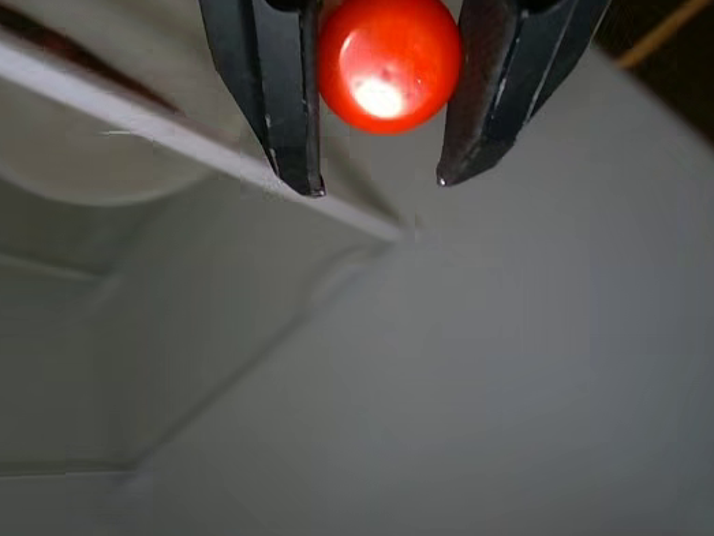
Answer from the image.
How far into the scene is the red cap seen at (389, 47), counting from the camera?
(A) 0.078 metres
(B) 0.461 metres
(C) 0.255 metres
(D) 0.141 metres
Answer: (A) 0.078 metres
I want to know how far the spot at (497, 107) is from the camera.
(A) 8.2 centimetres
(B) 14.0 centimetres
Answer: (A) 8.2 centimetres
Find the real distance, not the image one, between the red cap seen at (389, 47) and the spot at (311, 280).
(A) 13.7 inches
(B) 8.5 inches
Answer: (B) 8.5 inches
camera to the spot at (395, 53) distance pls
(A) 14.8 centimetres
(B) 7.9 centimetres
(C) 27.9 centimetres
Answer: (B) 7.9 centimetres
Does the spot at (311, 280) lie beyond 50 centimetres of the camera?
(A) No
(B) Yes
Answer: (A) No
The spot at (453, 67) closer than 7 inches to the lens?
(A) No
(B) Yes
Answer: (B) Yes
